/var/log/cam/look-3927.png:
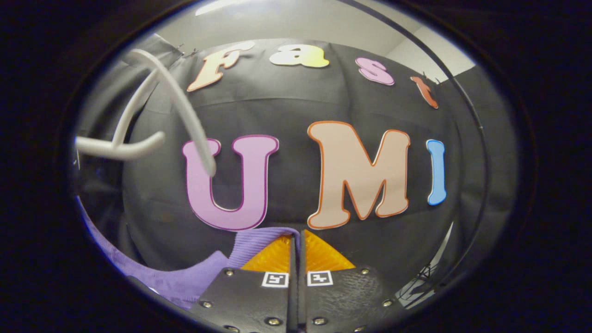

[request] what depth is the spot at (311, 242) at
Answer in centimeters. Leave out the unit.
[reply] 11.5
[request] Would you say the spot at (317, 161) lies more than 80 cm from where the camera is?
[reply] no
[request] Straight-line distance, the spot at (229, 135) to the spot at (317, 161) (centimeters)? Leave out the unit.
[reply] 24.6
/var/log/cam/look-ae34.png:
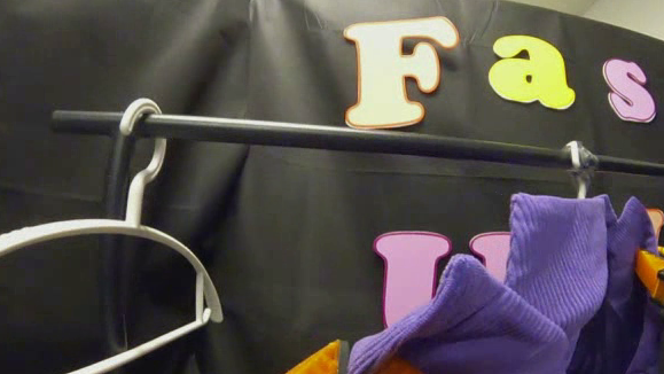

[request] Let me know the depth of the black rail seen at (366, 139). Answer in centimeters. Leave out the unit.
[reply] 23.7
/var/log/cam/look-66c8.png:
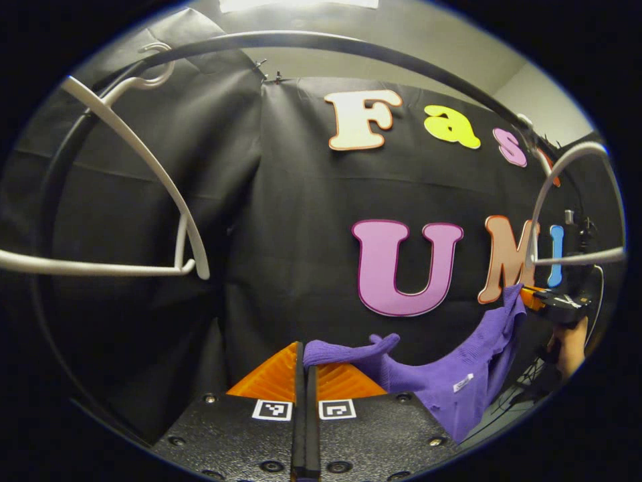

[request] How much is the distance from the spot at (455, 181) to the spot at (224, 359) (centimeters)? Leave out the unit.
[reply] 94.9
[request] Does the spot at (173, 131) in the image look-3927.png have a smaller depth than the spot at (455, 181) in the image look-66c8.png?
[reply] yes
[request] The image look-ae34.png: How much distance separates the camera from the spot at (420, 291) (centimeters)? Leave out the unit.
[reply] 71.7
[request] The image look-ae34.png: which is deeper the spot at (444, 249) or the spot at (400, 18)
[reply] spot at (400, 18)
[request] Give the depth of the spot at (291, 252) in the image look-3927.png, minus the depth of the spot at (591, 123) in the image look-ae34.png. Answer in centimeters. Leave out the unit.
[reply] -61.7
